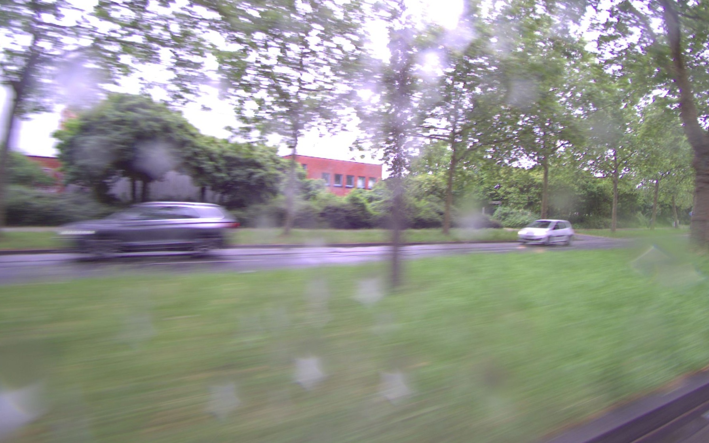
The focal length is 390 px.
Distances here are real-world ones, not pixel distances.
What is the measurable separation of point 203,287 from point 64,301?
171cm

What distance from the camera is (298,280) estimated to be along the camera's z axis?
6.54 m

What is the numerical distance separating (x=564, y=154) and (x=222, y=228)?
124 feet

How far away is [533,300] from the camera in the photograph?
5.25 meters

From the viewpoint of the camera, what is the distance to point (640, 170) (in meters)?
46.3

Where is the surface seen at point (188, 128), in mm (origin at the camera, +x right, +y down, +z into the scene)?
(-10467, -5645, 24518)

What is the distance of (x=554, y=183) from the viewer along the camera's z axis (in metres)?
42.7

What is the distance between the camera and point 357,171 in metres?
41.7

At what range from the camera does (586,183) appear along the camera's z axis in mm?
46736

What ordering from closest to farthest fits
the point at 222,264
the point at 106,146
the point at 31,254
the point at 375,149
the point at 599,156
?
the point at 222,264 → the point at 31,254 → the point at 106,146 → the point at 375,149 → the point at 599,156

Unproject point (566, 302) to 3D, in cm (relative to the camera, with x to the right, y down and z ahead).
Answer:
(276, 101, 509)

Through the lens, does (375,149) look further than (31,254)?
Yes

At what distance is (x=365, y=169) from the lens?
42.3 metres

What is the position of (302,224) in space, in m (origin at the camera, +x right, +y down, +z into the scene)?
(-3.42, 0.17, 25.69)

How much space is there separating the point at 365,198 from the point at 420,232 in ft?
34.3

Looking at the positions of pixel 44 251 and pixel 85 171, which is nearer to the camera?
pixel 44 251

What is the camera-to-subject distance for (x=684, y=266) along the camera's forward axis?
363 inches

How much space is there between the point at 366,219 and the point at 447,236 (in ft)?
25.7

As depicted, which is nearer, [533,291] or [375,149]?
[533,291]

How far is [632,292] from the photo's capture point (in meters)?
5.65

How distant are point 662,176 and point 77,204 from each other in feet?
201

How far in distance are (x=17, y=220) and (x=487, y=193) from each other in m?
43.0

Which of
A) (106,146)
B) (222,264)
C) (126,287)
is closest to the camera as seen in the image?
(126,287)
